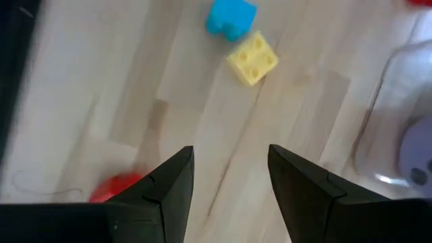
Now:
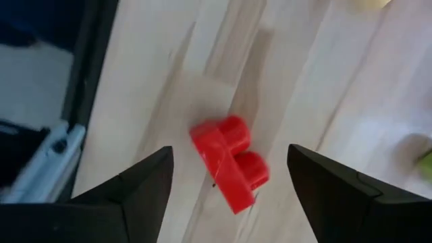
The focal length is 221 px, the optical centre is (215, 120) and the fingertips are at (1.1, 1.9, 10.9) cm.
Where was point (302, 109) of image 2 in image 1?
[198, 163]
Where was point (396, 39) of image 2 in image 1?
[272, 107]
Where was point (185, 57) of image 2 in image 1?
[90, 126]
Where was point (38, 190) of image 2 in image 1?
out of view
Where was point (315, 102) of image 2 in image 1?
[210, 157]
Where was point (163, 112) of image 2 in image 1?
[72, 171]
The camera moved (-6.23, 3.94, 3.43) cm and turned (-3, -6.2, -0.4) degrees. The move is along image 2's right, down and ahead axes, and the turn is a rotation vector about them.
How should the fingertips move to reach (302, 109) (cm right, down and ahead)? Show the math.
Match in image 1: (198, 163)
Lens distortion: small
With the camera's turn undone = (198, 163) rotated by (3, 6.2, 0.4) degrees = (222, 151)
Shift in x = 222 − 302 = -80 px
Pixels from centre = 222 − 215 = 7 px
Depth = (focal length × move right − pixels from centre × move ahead) ÷ shift = (221 × (-6.23) − 7 × 3.43) ÷ (-80) = (-1376.83 − 24.01) ÷ (-80) = -1400.84 ÷ (-80) = 17.5 cm
Right of the camera = (x − centre x) × depth ÷ focal length = (302 − 215) × 17.5 ÷ 221 = 6.9 cm
Down from the camera = (y − centre y) × depth ÷ focal length = (109 − 120) × 17.5 ÷ 221 = -0.9 cm
Offset = (right, down, depth) − fingertips = (6.9, -0.9, 17.5) − (1.1, 1.9, 10.9) = (5.8, -2.8, 6.6) cm
Is that point where the fingertips would close? no
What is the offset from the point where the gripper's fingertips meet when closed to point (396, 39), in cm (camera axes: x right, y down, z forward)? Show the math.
Match in image 1: (272, 107)
Lens distortion: small
With the camera's turn undone = (272, 107) rotated by (3, 6.2, 0.4) degrees = (299, 95)
Shift in x = 299 − 396 = -97 px
Pixels from centre = 299 − 215 = 84 px
Depth = (focal length × move right − pixels from centre × move ahead) ÷ shift = (221 × (-6.23) − 84 × 3.43) ÷ (-97) = (-1376.83 − 288.12) ÷ (-97) = -1664.95 ÷ (-97) = 17.2 cm
Right of the camera ≈ 14.4 cm
Down from the camera ≈ -6.4 cm
Offset = (right, down, depth) − fingertips = (14.4, -6.4, 17.2) − (1.1, 1.9, 10.9) = (13.3, -8.3, 6.3) cm
Is that point where the fingertips would close? no
